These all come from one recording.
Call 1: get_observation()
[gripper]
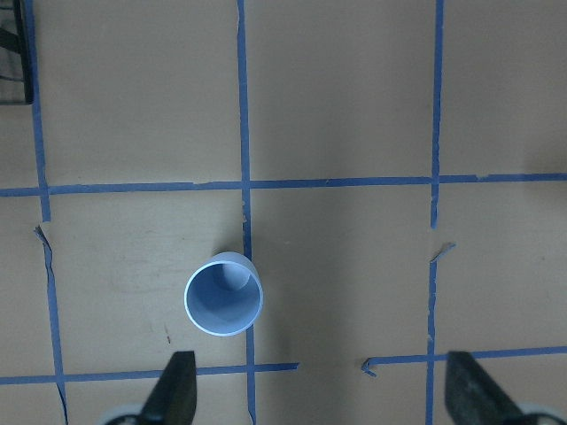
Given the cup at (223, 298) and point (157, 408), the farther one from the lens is the cup at (223, 298).
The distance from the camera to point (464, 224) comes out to 53.1 centimeters.
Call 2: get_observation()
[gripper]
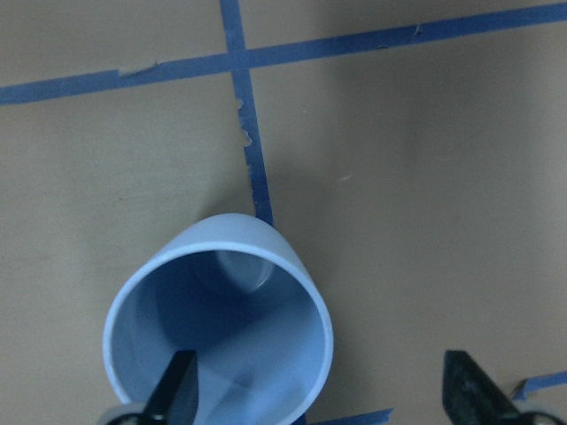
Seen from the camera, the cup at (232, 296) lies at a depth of 24.6 centimeters.
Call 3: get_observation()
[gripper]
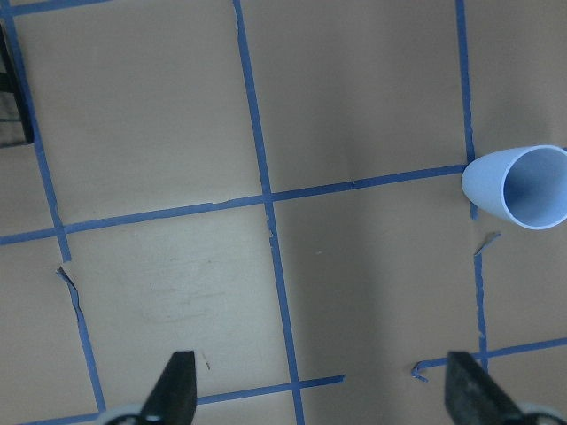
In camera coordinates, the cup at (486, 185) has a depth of 40.7 centimeters.
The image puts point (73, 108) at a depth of 44.7 centimeters.
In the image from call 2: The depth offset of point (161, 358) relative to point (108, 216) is -6.0 centimeters.
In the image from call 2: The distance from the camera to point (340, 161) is 23.8 centimeters.
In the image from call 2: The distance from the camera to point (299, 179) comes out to 23.8 centimeters.
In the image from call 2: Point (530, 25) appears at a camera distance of 23.1 centimeters.
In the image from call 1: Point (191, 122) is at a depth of 49.2 centimeters.
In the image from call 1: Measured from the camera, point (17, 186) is 48.5 centimeters away.
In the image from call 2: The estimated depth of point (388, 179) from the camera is 24.2 centimeters.
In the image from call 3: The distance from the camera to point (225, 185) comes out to 46.8 centimeters.
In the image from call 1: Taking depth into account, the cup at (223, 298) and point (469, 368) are 39.5 centimeters apart.
